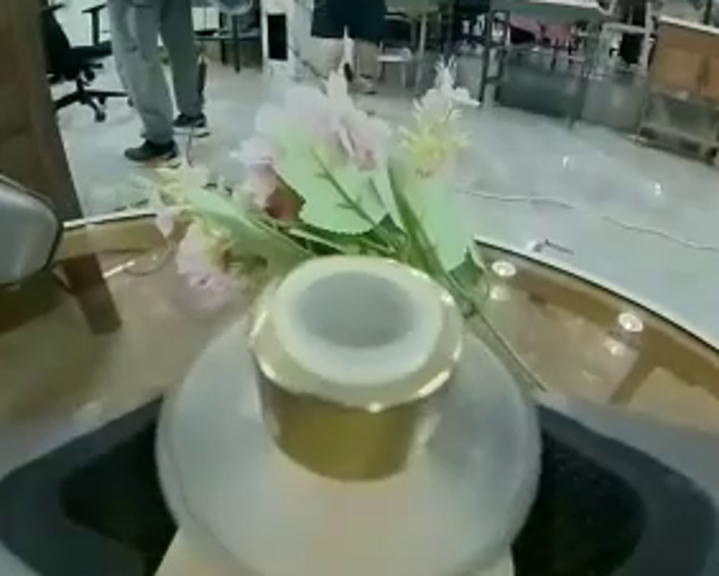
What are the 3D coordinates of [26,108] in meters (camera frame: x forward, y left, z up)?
(0.425, 0.512, 0.249)

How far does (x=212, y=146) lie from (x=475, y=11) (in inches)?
95.56

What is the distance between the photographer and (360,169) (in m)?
0.17

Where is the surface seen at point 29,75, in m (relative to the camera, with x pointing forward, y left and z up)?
(0.404, 0.504, 0.296)

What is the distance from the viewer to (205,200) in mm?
166

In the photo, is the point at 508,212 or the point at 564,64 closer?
the point at 508,212

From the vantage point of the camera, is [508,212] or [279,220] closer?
[279,220]

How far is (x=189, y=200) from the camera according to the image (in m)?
0.17

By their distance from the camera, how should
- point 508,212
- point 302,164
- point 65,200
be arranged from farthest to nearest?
1. point 508,212
2. point 65,200
3. point 302,164

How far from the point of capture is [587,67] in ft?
6.65

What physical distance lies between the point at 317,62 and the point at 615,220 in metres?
2.69

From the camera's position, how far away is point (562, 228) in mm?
1125

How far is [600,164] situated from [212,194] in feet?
6.39

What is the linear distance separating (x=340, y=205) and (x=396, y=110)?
2244 mm

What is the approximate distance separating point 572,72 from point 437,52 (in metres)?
1.07

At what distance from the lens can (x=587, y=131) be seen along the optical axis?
81.18 inches

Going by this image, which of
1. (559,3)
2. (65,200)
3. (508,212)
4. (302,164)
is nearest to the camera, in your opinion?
(302,164)

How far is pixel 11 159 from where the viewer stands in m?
0.44

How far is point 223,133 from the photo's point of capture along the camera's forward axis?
178.9cm

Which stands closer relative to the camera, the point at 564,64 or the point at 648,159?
the point at 648,159

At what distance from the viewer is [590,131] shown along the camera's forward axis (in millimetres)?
2064

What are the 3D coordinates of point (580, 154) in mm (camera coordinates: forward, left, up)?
(1684, -1107, 620)

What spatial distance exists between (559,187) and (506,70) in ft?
5.10
